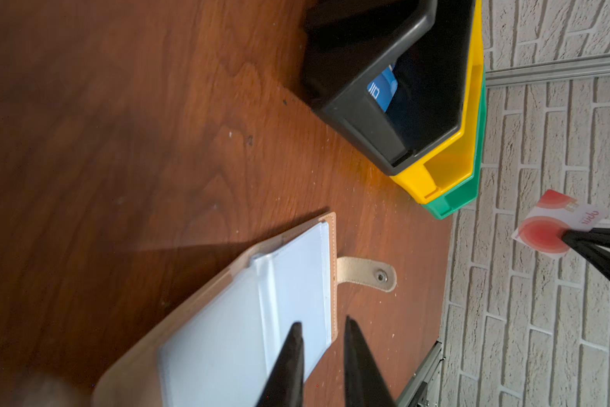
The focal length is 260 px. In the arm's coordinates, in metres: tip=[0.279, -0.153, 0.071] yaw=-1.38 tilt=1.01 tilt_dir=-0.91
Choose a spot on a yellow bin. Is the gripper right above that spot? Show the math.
Yellow bin: pixel (444, 167)
Going straight down, the gripper lands at: (233, 294)
Gap right in the image: about 0.272 m
Gap up in the image: about 0.052 m
Image right, in the arm's axes = (cos(yaw), sin(yaw)) = (cos(-1.38), sin(-1.38)) = (0.190, -0.982)
Image up, in the arm's axes = (-sin(yaw), cos(yaw)) = (0.982, 0.190)
Move = gap right * image right + gap up * image up = 0.272 * (0.190, -0.982) + 0.052 * (0.982, 0.190) = (0.103, -0.257) m
New position = tip + move = (0.279, -0.153) + (0.103, -0.257) = (0.382, -0.410) m
Length of the move = sqrt(0.103^2 + (-0.257)^2) = 0.277 m
Lined up (within 0.02 m)? 0.277 >= 0.02, so no
